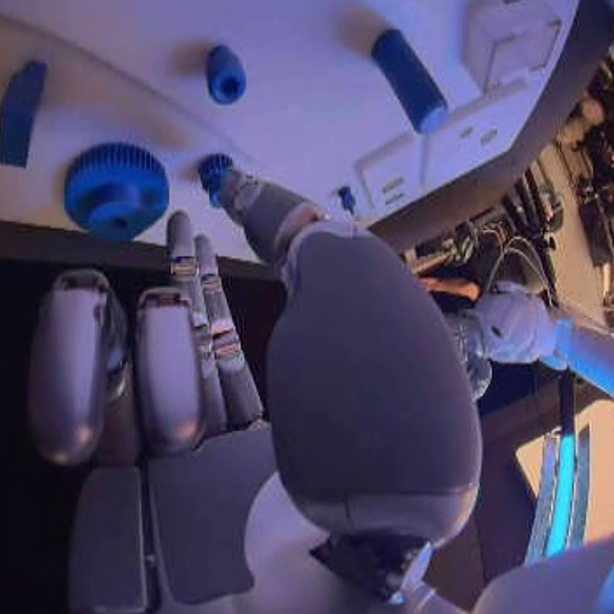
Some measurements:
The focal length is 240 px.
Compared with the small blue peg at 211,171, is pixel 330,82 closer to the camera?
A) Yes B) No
A) Yes
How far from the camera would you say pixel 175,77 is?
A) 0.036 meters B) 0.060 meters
B) 0.060 meters
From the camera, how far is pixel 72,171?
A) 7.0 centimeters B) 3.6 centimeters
A) 7.0 centimeters
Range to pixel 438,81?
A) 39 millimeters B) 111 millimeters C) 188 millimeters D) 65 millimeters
B) 111 millimeters
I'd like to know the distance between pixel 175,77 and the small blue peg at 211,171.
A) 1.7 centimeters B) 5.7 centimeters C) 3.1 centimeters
B) 5.7 centimeters
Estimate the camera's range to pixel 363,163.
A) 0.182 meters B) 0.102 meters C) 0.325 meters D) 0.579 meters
A) 0.182 meters
